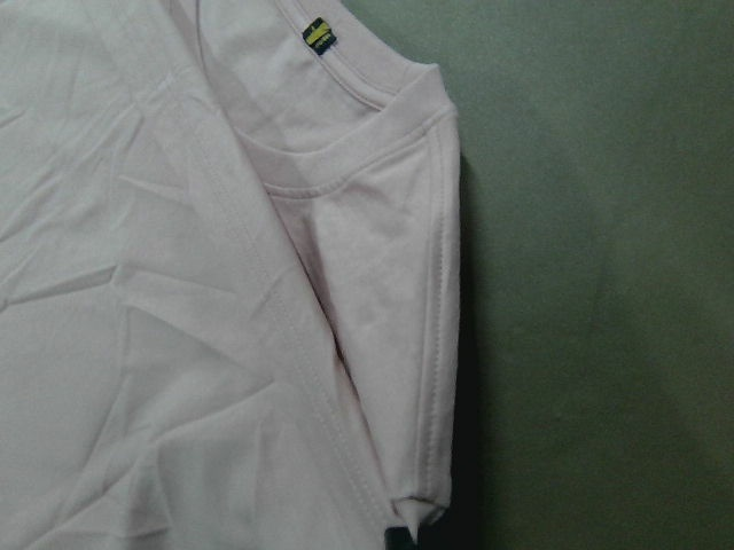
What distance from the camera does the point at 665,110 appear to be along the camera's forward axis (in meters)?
0.20

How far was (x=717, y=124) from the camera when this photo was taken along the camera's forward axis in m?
0.19

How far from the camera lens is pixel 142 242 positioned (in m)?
0.25

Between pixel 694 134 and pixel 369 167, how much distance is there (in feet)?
0.40

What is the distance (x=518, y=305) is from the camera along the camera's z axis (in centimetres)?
20.3

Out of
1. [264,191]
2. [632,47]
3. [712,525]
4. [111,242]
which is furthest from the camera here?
[111,242]

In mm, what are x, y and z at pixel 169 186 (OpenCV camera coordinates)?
(-95, -42, 253)

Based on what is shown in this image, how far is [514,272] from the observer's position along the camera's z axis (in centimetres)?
20.5

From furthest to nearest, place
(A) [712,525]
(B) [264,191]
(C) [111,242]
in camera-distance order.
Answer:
(C) [111,242] > (B) [264,191] > (A) [712,525]

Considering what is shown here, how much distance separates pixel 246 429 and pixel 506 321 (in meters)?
0.12

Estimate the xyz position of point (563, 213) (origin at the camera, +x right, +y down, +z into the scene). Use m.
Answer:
(0.075, -0.023, 0.203)

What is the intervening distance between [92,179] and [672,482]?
0.934 feet

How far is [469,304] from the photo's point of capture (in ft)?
0.68

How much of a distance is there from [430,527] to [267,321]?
4.09 inches

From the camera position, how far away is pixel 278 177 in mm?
238

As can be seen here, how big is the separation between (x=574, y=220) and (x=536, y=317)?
40 millimetres

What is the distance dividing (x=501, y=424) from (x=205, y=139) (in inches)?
7.13

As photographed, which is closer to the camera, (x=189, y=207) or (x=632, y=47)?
(x=632, y=47)

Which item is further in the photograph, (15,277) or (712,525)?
(15,277)

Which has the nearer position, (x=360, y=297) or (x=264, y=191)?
(x=360, y=297)

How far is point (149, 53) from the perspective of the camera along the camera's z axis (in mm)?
268

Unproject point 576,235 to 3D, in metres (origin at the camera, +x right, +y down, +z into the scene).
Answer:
(0.078, -0.014, 0.200)

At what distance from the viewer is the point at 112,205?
262mm
